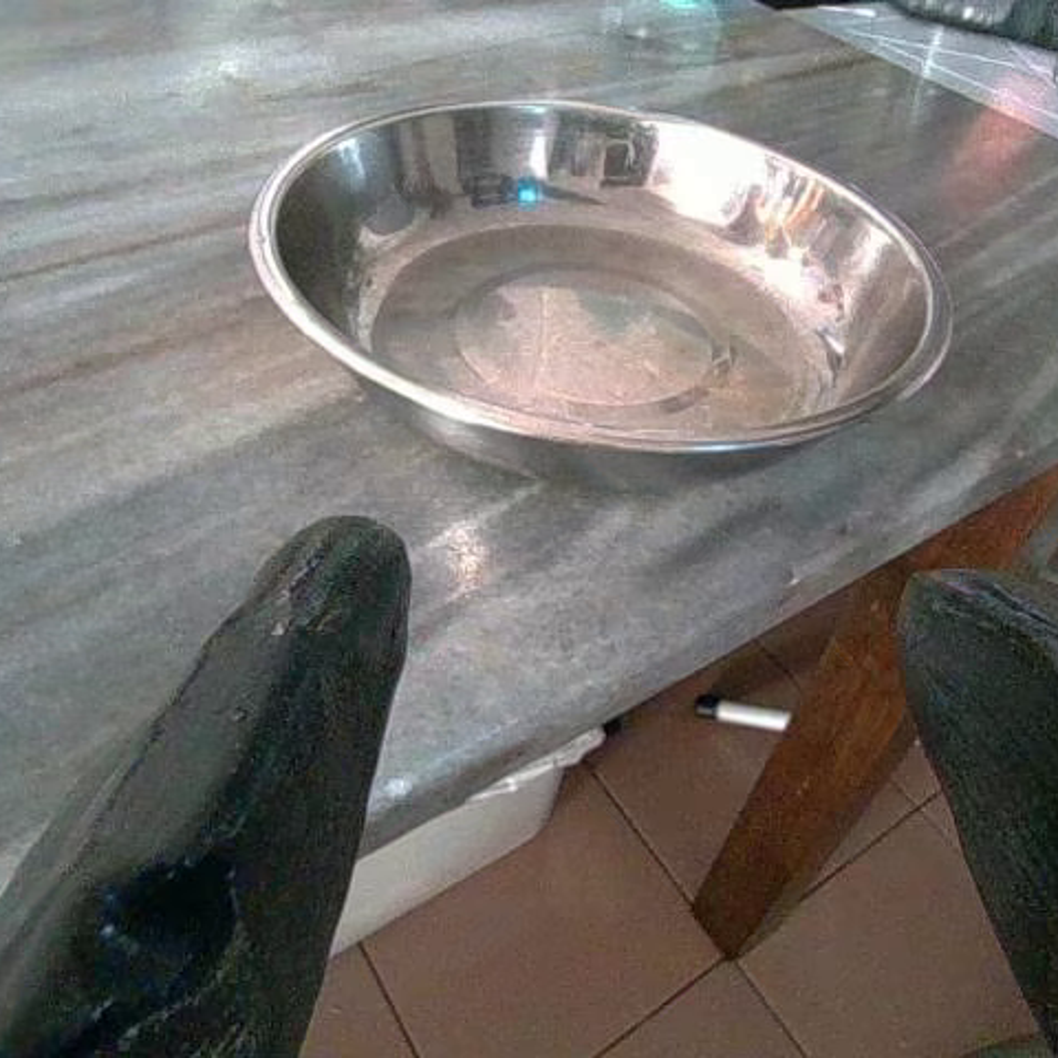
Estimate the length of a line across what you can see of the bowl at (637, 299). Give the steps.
True size: about 16.0 cm
Edge pixels: (248, 239), (949, 347)
Size in pixels = sqrt((949 - 248)^2 + (347 - 239)^2) = 709 px
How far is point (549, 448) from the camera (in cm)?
17.8
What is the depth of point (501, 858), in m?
0.89
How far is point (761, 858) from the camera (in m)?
0.73
